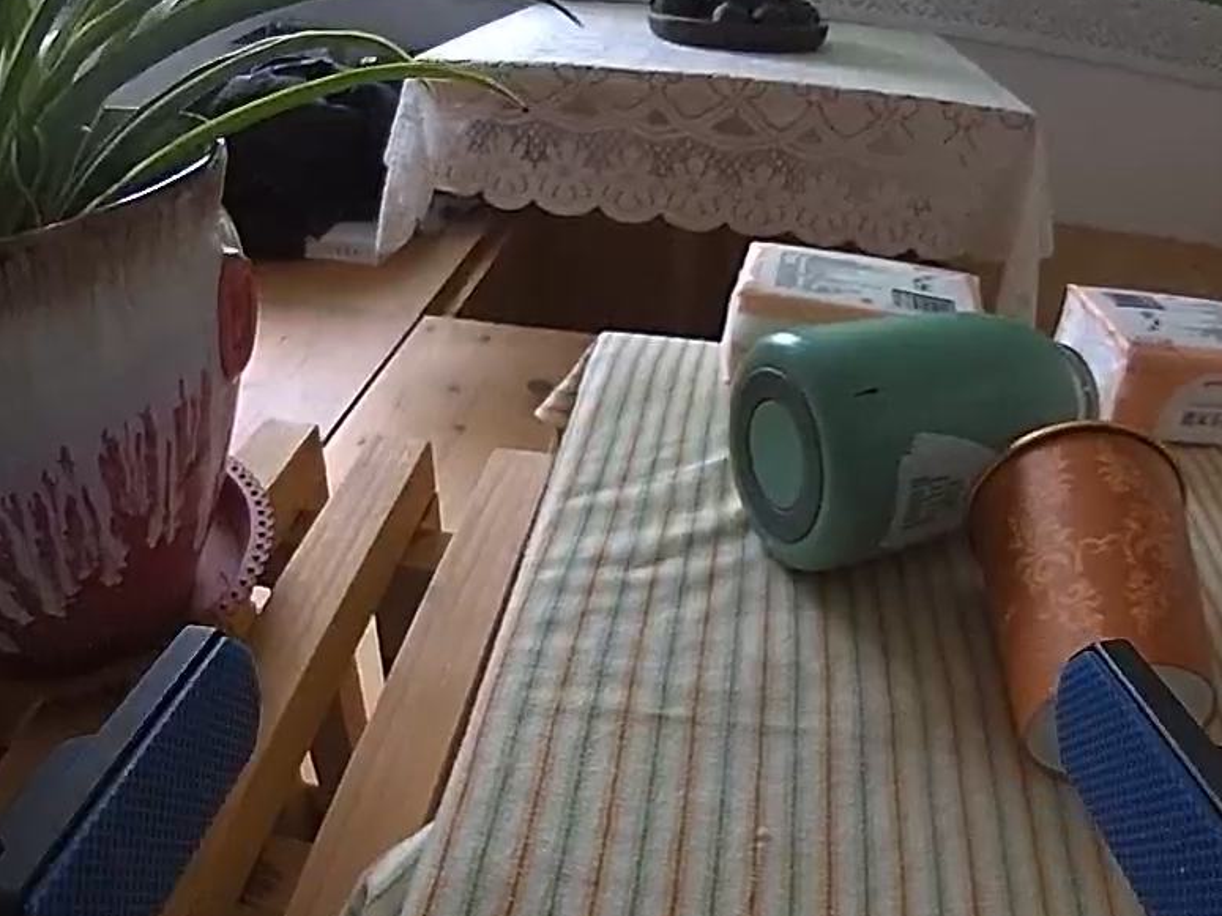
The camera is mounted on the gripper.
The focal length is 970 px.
Suppose a leash fixed at the camera lets a toy go as far as the green bottle near [869, 431] at most. Could the toy get to the potted plant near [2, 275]?
=> yes
Towing the potted plant and the green bottle near [869, 431] away from the lens together, is the green bottle near [869, 431] the trailing one?
=> no
Pulling a blind down over this picture from the top, which disappears first: the green bottle near [869, 431] or the potted plant?
=> the potted plant
If I stand where the camera is, which way do I move my hand to go from the green bottle near [869, 431] to the potted plant, right or left?
=> left
Suppose a light puff of air blows the green bottle near [869, 431] slightly toward the camera's left. Do the green bottle near [869, 431] and the potted plant end up further apart or closer together?
=> closer together
